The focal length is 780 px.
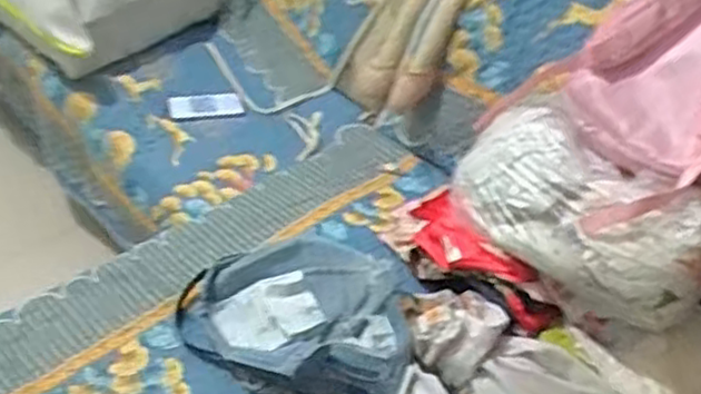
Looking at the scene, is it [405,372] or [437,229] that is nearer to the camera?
[405,372]

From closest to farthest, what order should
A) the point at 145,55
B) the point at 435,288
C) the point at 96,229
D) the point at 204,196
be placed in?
the point at 435,288 → the point at 204,196 → the point at 145,55 → the point at 96,229

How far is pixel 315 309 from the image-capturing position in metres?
1.286

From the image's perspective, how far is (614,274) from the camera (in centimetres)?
115.5

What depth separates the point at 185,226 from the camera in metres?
1.598

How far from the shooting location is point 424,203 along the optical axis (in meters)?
1.506

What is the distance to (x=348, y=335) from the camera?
1.270 meters

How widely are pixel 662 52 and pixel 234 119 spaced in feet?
2.854

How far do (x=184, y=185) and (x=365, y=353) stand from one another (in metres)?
0.564

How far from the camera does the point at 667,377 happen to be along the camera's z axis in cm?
126.3

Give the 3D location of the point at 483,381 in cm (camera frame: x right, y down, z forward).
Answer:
(20.8, 28.9, 122.1)

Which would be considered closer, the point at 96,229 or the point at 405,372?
the point at 405,372

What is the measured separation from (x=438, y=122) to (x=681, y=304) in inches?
23.73

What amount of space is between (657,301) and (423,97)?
629 mm

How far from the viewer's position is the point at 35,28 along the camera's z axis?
1682 millimetres

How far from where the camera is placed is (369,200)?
5.111 ft

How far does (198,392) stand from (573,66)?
30.88 inches

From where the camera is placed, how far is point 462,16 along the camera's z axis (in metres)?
1.497

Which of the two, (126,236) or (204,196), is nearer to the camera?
(204,196)

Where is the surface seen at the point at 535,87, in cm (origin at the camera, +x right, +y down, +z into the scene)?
(31.5, -18.5, 138.2)

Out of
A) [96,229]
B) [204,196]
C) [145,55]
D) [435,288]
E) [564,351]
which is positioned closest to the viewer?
[564,351]

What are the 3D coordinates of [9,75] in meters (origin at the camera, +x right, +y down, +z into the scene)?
(-0.837, -0.298, 1.898)

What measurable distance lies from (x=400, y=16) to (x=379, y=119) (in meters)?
0.206
